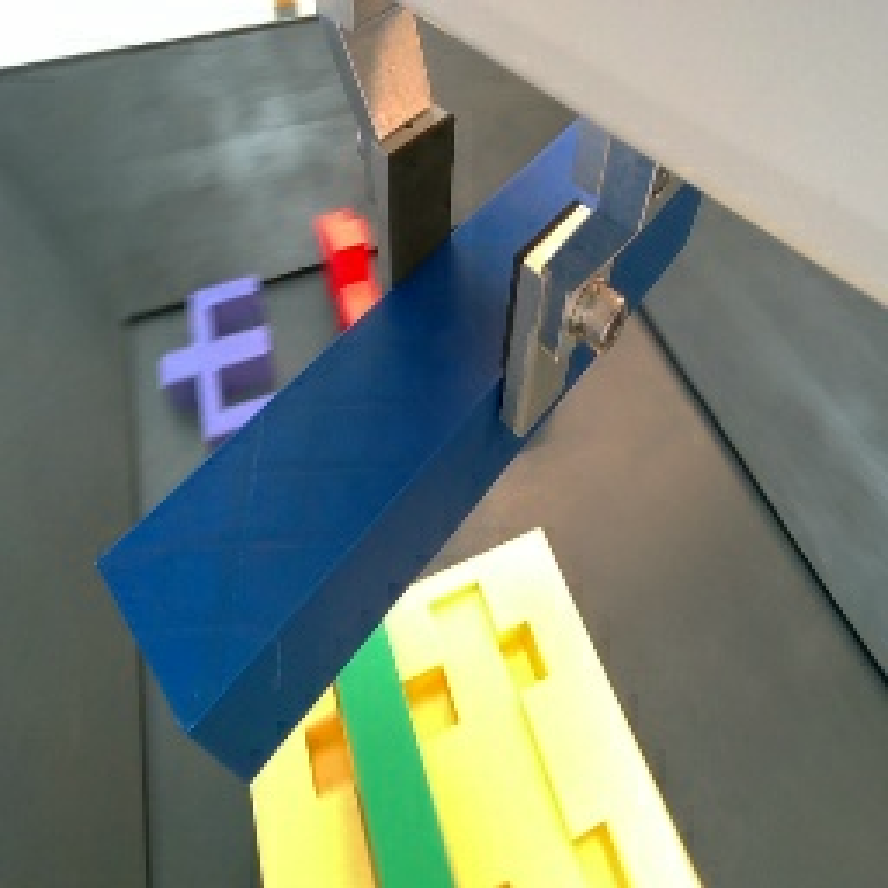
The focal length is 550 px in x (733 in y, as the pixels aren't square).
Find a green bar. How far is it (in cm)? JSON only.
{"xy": [404, 827], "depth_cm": 29.2}
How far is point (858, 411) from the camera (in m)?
0.457
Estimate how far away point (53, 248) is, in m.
0.543
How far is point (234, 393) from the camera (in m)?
0.539
